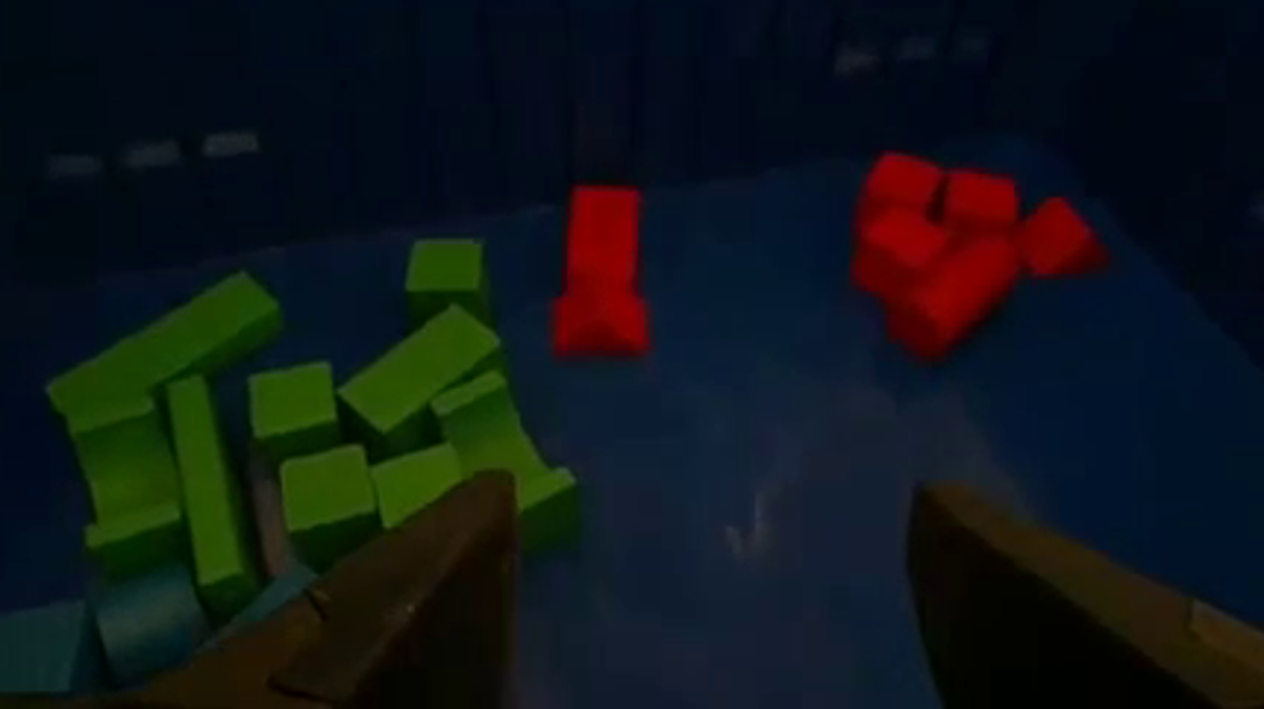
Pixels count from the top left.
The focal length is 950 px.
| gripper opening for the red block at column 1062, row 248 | 3cm. |
